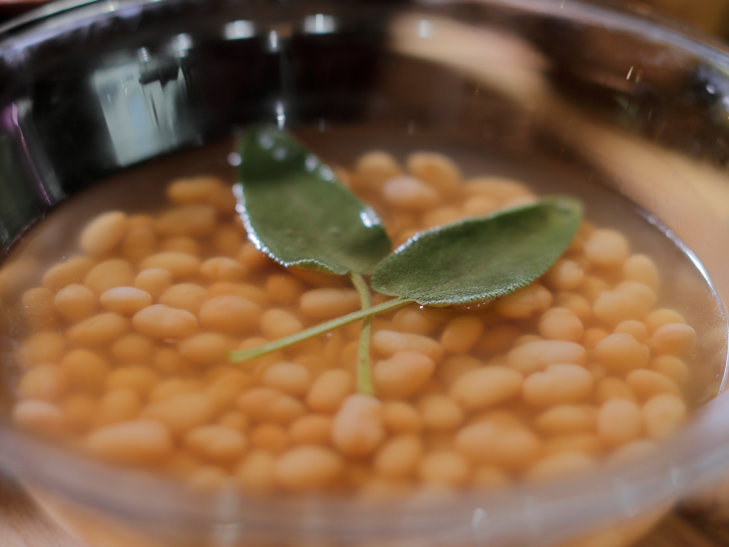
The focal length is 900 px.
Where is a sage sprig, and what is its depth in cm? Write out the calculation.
Position in the image: (462, 263)
Endpoints: (229, 353), (582, 211)
Apparent size = sqrt((582 - 229)^2 + (353 - 211)^2) = 380 px
True size ≈ 8.6 cm
Distance = focal length * true size / apparent size = 900 * 8.6 / 380 = 20.4 cm
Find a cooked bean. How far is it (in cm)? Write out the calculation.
Position in the image: (130, 442)
Endpoints: (84, 443), (171, 441)
Apparent size = sqrt((171 - 84)^2 + (443 - 441)^2) = 87 px
True size ≈ 1.6 cm
Distance = focal length * true size / apparent size = 900 * 1.6 / 87 = 16.6 cm
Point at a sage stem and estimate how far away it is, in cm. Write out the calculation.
Position in the image: (316, 330)
Endpoints: (229, 359), (411, 300)
Apparent size = sqrt((411 - 229)^2 + (359 - 300)^2) = 191 px
True size ≈ 4.0 cm
Distance = focal length * true size / apparent size = 900 * 4.0 / 191 = 18.8 cm
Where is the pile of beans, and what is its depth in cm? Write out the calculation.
Position in the image: (303, 397)
Endpoints: (23, 341), (686, 366)
Apparent size = sqrt((686 - 23)^2 + (366 - 341)^2) = 663 px
True size ≈ 13.8 cm
Distance = focal length * true size / apparent size = 900 * 13.8 / 663 = 18.7 cm
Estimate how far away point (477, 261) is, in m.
0.203
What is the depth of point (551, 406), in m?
0.181
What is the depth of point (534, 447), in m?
0.172
